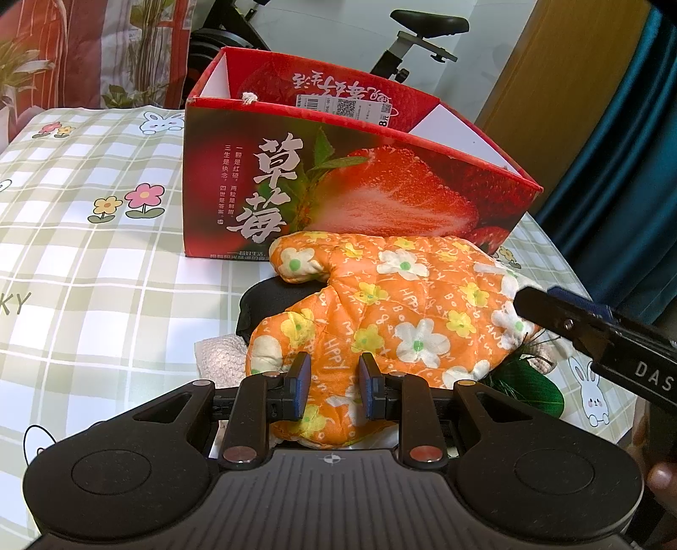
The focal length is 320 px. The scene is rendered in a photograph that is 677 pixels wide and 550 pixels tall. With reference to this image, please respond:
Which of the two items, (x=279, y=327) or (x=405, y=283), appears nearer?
(x=279, y=327)

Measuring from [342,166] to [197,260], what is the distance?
0.133 m

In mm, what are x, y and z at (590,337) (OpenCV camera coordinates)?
(128, 26, 118)

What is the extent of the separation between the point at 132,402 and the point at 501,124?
2.862ft

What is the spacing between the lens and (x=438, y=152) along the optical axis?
0.660ft

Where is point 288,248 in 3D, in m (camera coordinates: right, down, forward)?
(-0.031, -0.026, 0.211)

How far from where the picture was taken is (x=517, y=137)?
0.651 meters

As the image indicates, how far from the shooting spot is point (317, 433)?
0.133 m

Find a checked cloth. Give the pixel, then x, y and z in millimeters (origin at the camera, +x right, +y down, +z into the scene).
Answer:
(97,262), at (-189, -19, 201)

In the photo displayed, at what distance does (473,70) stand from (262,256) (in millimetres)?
1056

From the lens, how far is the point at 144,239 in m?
0.231

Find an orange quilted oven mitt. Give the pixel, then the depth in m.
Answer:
(394, 309), 0.174 m

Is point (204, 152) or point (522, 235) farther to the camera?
point (522, 235)

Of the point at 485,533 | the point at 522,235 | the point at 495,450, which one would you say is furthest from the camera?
the point at 522,235

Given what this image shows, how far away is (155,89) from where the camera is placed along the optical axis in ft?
2.164

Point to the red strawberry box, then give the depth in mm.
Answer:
[339, 191], 214 mm

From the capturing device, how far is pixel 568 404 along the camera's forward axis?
250mm

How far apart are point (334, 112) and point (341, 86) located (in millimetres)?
38

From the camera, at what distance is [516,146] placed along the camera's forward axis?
2.194 feet

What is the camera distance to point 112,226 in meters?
0.227
